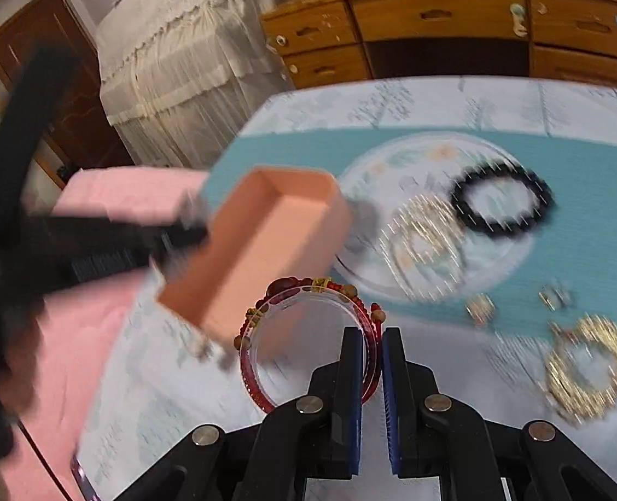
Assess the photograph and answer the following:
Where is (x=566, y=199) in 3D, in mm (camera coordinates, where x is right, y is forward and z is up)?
(223, 227, 47)

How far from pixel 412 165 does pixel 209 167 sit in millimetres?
1565

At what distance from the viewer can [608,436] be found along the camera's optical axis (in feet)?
0.395

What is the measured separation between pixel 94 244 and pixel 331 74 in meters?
1.116

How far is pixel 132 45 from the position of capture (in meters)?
1.390

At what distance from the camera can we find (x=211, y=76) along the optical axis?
1.167 m

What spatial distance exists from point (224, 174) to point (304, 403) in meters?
0.436

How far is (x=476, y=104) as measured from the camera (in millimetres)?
347

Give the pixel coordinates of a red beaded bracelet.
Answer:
(300, 303)

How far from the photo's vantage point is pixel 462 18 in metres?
0.647

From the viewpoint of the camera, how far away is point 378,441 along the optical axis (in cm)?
19.3

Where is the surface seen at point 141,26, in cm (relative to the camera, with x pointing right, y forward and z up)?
(-92.0, 128.5, 112.6)

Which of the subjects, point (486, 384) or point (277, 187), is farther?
point (277, 187)

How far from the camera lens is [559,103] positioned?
0.295 metres

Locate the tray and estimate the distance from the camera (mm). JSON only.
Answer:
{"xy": [267, 237], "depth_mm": 349}

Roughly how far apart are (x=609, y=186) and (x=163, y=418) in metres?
0.480

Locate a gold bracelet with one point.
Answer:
(592, 369)

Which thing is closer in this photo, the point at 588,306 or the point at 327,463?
the point at 327,463

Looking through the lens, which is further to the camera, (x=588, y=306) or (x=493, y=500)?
(x=588, y=306)

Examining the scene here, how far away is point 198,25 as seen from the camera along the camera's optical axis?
1.046m
